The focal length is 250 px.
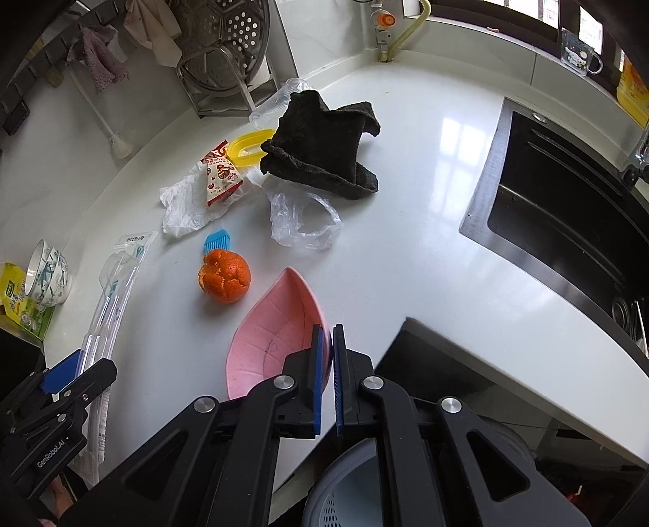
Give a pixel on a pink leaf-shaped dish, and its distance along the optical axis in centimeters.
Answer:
[276, 340], 14.4 centimeters

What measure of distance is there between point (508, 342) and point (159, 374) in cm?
31.1

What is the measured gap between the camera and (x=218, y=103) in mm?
408

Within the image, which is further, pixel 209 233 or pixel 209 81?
pixel 209 81

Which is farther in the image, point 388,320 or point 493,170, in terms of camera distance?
point 493,170

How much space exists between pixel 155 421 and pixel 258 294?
0.555 ft

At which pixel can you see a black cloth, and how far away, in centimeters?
(324, 142), 20.7 centimeters

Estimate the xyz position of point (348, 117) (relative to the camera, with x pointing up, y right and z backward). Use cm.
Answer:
(14.2, 2.0, -19.0)

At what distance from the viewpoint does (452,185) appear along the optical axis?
22.7cm

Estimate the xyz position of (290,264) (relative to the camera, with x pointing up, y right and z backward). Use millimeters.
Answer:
(10, -31, -217)

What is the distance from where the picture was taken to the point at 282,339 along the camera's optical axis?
144 millimetres

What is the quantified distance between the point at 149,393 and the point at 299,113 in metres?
0.316

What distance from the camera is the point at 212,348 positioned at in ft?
0.637

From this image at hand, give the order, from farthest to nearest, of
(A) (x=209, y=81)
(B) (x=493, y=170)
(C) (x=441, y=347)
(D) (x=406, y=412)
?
(A) (x=209, y=81) > (B) (x=493, y=170) > (C) (x=441, y=347) > (D) (x=406, y=412)

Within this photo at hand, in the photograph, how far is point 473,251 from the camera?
19.1 centimetres

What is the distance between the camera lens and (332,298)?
7.73 inches

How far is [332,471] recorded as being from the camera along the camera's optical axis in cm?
18.6

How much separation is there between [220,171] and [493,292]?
303mm

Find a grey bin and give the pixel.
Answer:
[357,486]

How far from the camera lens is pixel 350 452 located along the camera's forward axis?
19.5 centimetres

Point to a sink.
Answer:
(568, 211)
